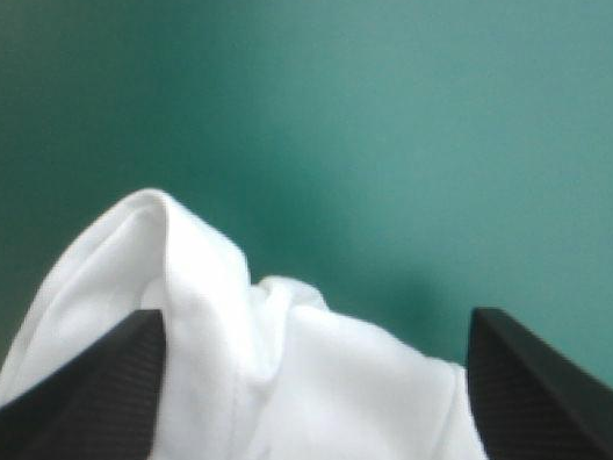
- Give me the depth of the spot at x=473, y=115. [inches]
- About 6 inches
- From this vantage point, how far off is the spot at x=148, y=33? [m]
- About 0.15 metres
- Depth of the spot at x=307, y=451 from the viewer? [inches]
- About 5 inches
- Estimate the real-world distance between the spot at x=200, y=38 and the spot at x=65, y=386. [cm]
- About 10 centimetres
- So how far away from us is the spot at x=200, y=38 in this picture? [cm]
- About 15 centimetres
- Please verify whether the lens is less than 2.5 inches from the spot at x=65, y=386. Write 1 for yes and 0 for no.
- 0
